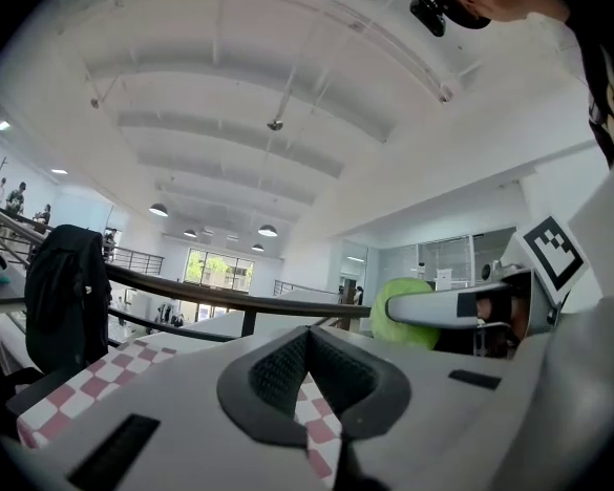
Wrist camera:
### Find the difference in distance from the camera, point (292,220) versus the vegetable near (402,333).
5.86 metres

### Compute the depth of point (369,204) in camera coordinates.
2.46 metres

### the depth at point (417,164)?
1.66 metres

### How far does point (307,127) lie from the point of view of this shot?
2.55 metres

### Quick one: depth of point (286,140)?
2.93 metres

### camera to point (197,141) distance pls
2.82 metres

